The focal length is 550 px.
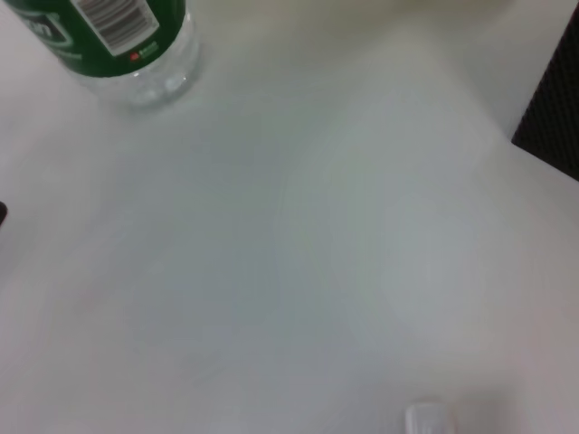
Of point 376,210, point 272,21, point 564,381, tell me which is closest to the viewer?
point 564,381

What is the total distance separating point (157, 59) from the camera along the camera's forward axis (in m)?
0.219

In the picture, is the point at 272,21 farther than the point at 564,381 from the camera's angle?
Yes

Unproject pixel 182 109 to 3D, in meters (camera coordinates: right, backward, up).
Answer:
(-0.050, -0.243, 0.048)

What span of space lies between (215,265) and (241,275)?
0.011 metres

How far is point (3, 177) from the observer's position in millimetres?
246

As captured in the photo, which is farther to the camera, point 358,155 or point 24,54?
point 24,54

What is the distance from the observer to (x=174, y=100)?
0.244 meters

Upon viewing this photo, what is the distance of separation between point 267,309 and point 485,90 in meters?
0.124

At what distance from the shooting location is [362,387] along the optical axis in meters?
0.194

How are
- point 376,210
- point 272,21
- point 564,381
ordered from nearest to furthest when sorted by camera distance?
1. point 564,381
2. point 376,210
3. point 272,21

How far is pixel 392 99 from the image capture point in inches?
9.02

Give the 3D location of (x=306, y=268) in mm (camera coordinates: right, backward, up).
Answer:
(4, -211, -19)

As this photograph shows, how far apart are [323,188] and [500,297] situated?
7.8 cm

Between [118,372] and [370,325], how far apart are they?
0.097 metres

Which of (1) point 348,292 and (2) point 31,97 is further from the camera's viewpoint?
(2) point 31,97

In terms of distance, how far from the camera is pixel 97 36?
0.196 m

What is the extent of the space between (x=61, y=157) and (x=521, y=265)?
196 millimetres

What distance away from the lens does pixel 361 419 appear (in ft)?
0.626

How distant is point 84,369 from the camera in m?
0.212

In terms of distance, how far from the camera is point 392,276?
0.674 feet

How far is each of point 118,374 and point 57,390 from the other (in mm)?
25

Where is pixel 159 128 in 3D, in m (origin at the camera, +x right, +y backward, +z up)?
(-0.060, -0.241, 0.039)
